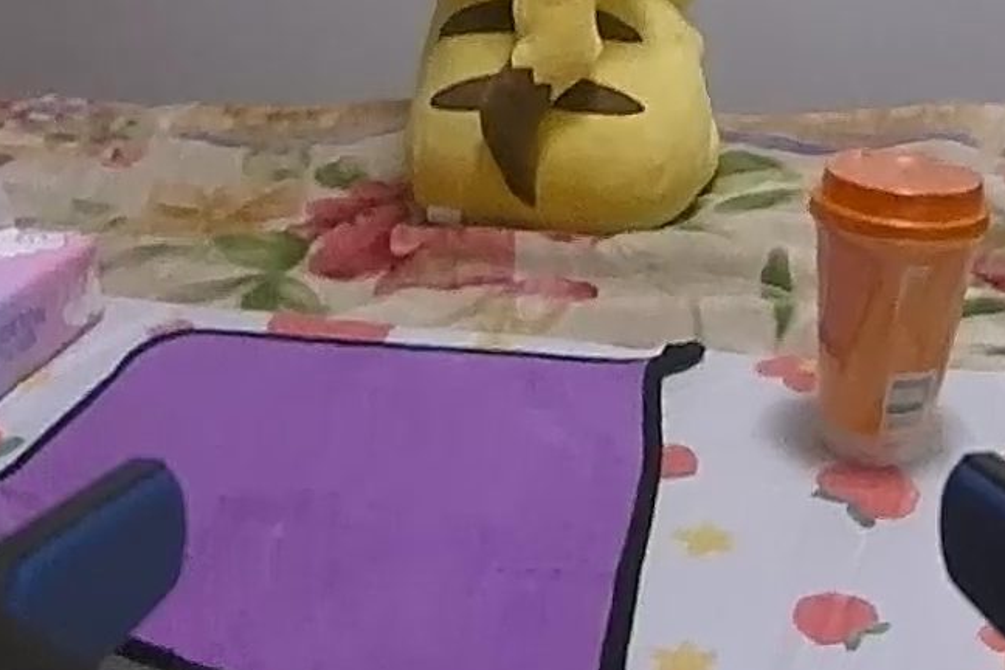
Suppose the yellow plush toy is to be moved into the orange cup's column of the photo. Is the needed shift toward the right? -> yes
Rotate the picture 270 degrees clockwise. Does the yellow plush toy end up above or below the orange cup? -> below
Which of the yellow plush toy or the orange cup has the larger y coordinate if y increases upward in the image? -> the yellow plush toy
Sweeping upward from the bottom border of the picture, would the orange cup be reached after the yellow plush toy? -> no
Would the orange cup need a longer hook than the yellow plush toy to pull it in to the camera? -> no
